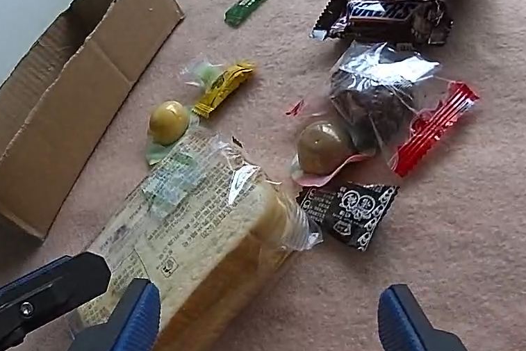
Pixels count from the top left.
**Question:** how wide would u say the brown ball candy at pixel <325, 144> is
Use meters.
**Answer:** I'd put it at 0.025m.

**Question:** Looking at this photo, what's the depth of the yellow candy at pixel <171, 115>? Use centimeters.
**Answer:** Roughly 26.6cm from the viewpoint.

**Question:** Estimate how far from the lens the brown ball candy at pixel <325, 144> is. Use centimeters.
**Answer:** Its depth is about 18.5cm.

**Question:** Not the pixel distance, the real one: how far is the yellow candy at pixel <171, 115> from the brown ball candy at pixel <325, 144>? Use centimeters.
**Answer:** Around 12.0cm.

